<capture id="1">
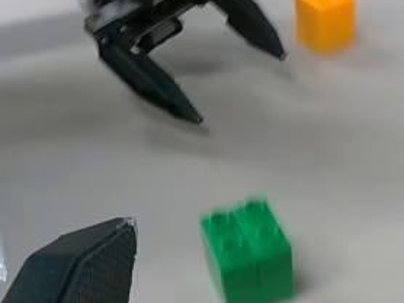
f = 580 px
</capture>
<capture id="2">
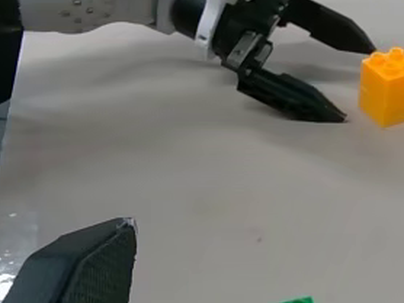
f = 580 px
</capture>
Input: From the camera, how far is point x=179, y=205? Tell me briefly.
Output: Roughly 32.9 cm.
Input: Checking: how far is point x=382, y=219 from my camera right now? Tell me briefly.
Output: I'd say 30.4 cm.
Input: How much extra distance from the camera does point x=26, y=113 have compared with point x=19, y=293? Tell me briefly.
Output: That's about 35.2 cm.
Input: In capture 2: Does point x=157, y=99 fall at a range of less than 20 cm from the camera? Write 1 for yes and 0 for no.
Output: 0
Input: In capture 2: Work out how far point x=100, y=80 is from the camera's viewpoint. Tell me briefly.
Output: It's 45.3 cm away.
